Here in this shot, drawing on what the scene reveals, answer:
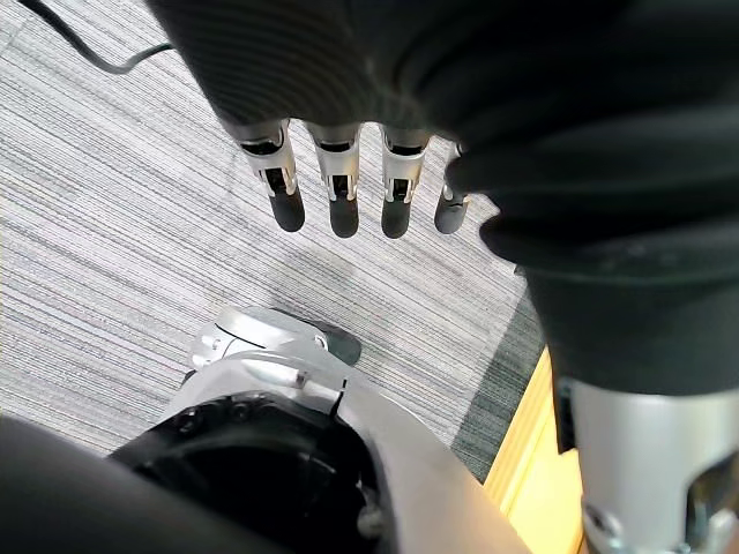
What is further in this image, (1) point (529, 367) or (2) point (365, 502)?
(1) point (529, 367)

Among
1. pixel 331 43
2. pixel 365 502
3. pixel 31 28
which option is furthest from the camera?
pixel 31 28

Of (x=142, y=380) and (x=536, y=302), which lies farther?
(x=142, y=380)

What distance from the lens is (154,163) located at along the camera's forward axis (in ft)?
1.700

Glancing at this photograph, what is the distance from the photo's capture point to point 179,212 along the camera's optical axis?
1.727ft

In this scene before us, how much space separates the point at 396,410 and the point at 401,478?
5.4 centimetres

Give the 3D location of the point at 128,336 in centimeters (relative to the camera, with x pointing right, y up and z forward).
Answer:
(-36.5, -7.0, 50.4)

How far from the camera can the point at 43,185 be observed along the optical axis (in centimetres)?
47.9

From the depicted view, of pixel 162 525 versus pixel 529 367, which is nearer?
pixel 162 525

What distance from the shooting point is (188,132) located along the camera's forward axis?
533 mm

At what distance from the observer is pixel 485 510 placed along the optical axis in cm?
10.3

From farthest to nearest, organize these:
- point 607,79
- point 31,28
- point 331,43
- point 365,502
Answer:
point 31,28 → point 365,502 → point 331,43 → point 607,79

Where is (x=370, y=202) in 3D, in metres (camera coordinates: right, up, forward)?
(-0.018, 0.151, 0.613)

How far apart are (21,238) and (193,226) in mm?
216

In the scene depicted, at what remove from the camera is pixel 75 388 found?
485 millimetres

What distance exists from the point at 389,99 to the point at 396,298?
547 mm

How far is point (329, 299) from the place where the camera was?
0.585 metres

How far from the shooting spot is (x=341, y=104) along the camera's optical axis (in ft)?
0.278

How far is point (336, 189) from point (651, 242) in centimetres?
15.4

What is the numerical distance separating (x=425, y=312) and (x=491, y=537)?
54.8 cm

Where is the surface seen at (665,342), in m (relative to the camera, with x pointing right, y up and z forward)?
(0.040, -0.008, 0.049)

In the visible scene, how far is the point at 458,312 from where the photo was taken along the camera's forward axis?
65.7 cm

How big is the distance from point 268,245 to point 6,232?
13.42 inches
